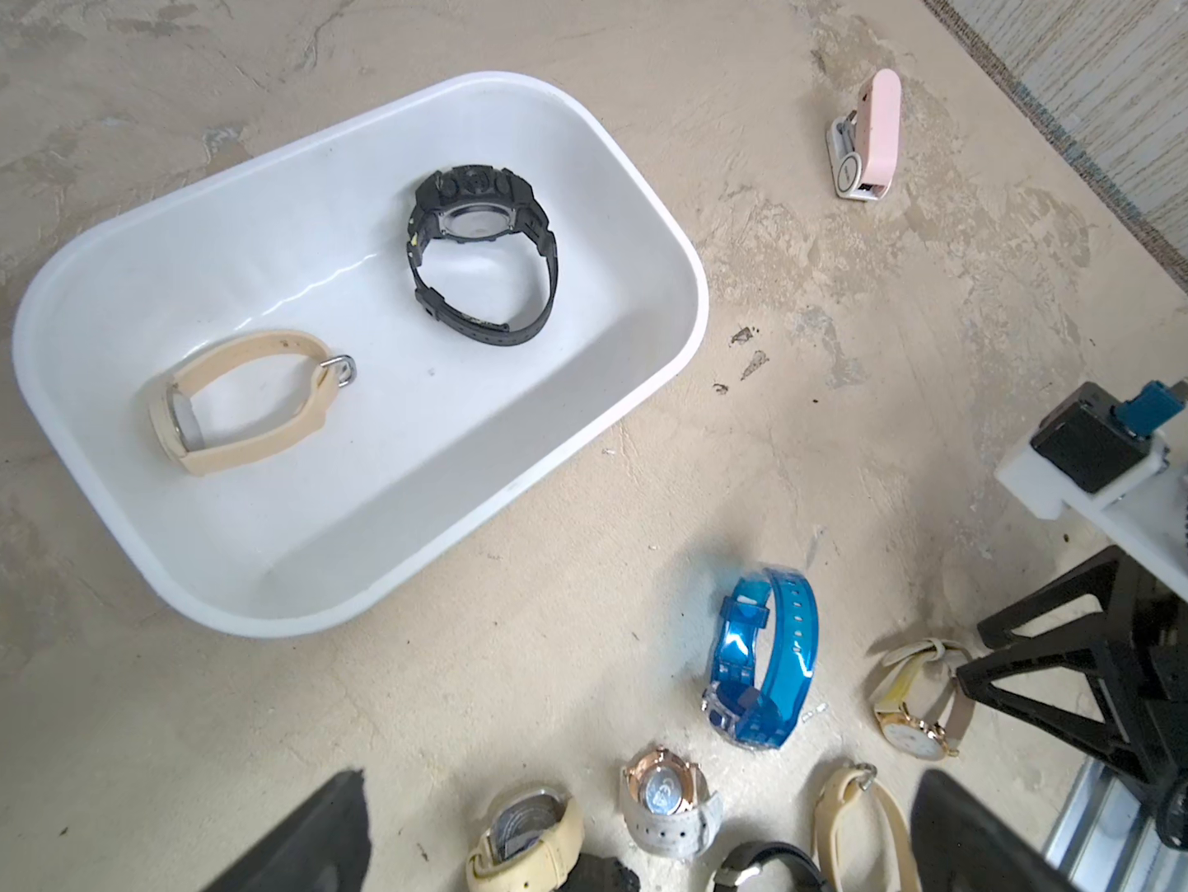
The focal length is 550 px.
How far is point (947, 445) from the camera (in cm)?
34.7
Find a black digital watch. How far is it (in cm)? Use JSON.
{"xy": [479, 248], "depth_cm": 30.0}
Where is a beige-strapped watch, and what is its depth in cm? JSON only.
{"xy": [247, 403], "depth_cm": 25.3}
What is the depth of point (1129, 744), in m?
0.224
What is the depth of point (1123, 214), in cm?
46.6
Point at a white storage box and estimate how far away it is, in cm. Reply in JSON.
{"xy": [288, 530], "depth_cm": 24.4}
